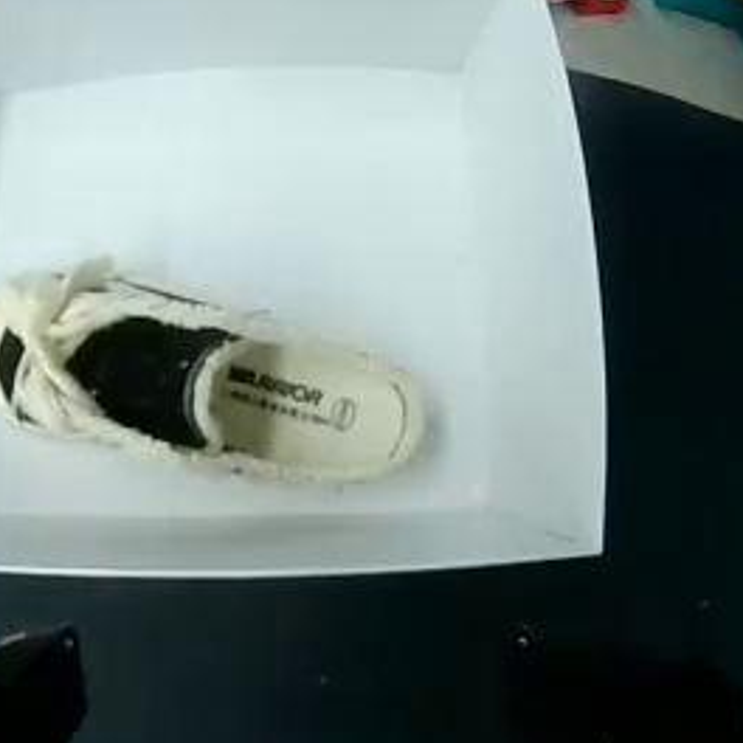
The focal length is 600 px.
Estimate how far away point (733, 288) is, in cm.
34.8
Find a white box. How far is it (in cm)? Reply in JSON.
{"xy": [305, 122], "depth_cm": 34.1}
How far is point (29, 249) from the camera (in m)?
0.340
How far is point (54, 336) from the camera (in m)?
0.264
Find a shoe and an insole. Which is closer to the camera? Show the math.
Shoe: at (85, 353), depth ≈ 27.8 cm
Insole: at (291, 403), depth ≈ 31.6 cm
Depths: 27.8 < 31.6
Closer to the camera: shoe
